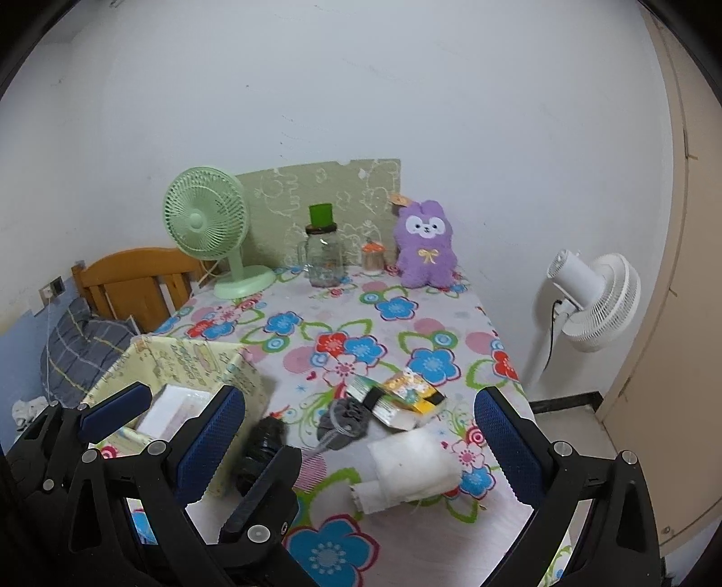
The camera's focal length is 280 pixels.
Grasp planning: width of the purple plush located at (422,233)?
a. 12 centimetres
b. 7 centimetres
a.
